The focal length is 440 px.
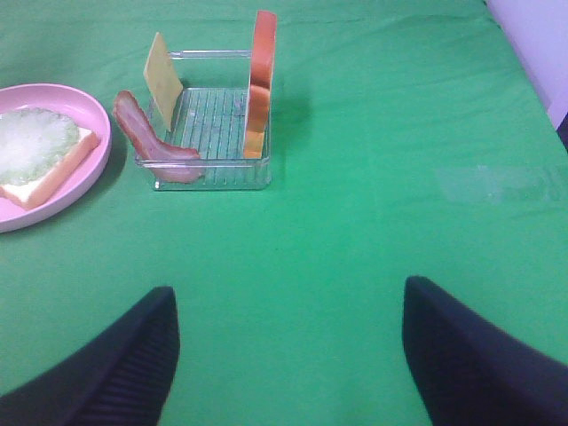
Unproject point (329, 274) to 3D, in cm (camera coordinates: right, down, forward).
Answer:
(4.1, 6.9, 39.7)

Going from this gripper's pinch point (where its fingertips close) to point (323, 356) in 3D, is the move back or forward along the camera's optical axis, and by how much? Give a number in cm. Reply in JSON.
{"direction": "forward", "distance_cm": 23.1}

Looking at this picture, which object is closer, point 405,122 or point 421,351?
point 421,351

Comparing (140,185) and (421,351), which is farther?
(140,185)

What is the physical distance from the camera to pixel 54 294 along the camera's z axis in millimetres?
387

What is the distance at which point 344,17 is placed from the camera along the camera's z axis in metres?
0.672

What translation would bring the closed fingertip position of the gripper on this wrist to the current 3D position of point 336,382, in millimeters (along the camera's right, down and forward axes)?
(40, 109, 219)

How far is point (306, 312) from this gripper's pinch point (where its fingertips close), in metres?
0.263

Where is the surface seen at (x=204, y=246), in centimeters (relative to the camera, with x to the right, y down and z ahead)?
(-7.5, 4.6, 41.7)

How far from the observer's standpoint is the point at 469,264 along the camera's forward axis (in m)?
0.404

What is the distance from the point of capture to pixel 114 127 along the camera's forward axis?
521mm

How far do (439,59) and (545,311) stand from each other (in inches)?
14.38

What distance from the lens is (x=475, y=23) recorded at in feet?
2.160

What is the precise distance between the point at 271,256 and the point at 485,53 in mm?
433

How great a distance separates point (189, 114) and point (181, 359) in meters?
0.297

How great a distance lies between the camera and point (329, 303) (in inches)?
14.95

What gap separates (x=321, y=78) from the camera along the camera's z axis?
0.579 metres

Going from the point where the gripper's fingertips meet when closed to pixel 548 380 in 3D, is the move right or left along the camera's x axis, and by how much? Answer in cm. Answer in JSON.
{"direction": "right", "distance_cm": 4.2}

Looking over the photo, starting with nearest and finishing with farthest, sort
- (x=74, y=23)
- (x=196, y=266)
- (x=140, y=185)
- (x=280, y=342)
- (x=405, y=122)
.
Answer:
(x=280, y=342) < (x=196, y=266) < (x=140, y=185) < (x=405, y=122) < (x=74, y=23)

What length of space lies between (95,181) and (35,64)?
0.246 metres

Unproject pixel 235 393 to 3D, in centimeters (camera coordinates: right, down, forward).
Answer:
(-3.6, 14.7, 33.4)

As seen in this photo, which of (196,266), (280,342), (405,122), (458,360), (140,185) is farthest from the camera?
(405,122)

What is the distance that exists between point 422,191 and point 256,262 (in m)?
0.187

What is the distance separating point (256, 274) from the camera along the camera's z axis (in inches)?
15.64

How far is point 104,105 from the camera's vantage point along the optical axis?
0.546 metres

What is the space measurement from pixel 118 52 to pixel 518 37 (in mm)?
554
